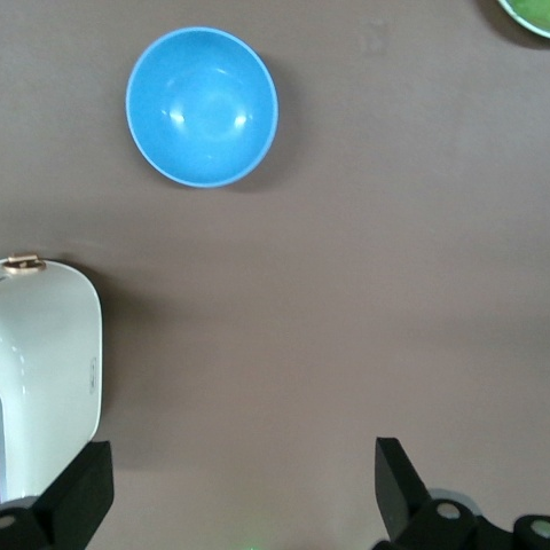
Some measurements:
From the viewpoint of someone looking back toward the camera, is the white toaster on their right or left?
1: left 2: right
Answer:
2
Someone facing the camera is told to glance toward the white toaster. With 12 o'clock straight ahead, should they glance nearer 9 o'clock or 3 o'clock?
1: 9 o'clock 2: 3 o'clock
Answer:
2
